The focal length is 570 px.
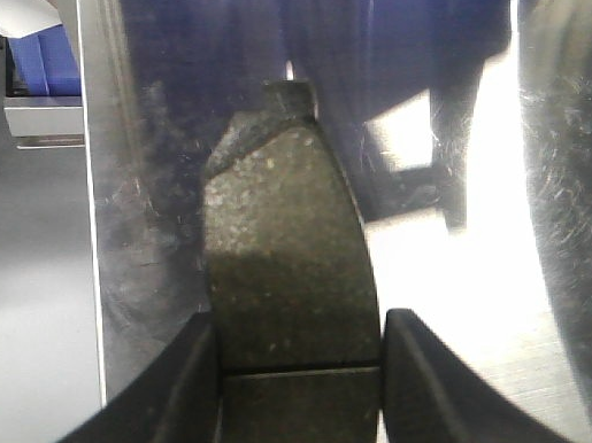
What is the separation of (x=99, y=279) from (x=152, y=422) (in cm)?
22.6

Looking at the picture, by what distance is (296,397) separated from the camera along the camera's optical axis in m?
0.117

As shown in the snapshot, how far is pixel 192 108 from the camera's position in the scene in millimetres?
350

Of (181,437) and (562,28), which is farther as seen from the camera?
(562,28)

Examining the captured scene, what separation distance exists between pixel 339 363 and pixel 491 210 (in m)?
0.256

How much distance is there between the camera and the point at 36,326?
109.3cm

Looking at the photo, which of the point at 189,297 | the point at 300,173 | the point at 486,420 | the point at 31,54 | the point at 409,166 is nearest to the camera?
the point at 486,420

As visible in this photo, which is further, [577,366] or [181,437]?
[577,366]

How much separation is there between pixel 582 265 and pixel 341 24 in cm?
22.1

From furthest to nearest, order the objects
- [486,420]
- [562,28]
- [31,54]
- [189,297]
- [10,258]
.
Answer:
[10,258] → [31,54] → [562,28] → [189,297] → [486,420]

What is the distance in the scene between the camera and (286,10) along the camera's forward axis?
0.390 m

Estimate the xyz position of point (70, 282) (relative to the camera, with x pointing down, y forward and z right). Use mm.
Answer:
(121, 1131, -444)

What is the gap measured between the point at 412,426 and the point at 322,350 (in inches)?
0.94

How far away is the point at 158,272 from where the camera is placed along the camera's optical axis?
1.002 feet

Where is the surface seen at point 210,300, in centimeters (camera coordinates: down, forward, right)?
(1.6, 11.4, -1.7)

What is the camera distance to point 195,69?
0.362 m

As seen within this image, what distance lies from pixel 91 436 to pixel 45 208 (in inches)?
47.87

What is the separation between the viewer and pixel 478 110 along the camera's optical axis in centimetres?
37.6

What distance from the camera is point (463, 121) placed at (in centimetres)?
37.1

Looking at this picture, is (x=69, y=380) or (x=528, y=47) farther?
(x=69, y=380)

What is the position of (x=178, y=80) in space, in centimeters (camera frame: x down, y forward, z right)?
(-8.9, 35.7, -7.4)

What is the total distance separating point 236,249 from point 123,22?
307 mm

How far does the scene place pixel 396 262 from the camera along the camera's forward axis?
323 mm
